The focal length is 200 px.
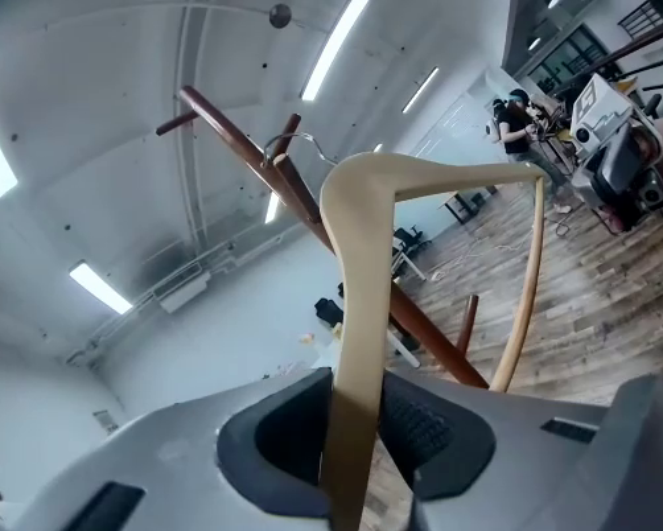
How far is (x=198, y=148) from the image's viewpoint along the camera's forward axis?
2.20 m

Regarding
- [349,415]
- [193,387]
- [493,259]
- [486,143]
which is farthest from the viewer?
[486,143]

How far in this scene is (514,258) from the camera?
1.73 meters

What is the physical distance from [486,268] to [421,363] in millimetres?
1457

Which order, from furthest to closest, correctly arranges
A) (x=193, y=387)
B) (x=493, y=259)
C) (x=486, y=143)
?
(x=486, y=143) > (x=193, y=387) > (x=493, y=259)

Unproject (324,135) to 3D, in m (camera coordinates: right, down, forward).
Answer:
(-0.188, -2.812, 3.894)

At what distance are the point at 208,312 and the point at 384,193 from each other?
4.23 m

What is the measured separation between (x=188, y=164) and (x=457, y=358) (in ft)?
9.57

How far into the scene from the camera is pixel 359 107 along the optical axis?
12.590 feet

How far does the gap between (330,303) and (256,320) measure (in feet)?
5.30

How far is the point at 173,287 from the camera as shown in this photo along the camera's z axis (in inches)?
112.69

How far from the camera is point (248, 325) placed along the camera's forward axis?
3649 millimetres

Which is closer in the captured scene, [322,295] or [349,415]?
[349,415]

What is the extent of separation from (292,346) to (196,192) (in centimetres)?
315.0

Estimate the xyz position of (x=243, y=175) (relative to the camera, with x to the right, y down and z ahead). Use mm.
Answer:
(-1552, -1588, 3223)

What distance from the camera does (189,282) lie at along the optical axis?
3021 millimetres

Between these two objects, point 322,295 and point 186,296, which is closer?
point 186,296

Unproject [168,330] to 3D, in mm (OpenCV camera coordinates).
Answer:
(-3023, 1174, 3041)

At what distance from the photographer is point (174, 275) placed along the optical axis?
8.912 feet

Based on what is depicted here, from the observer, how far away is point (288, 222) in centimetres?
469.2

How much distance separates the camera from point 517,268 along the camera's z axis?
156.7cm

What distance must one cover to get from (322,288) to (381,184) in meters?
4.53

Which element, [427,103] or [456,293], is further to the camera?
[427,103]
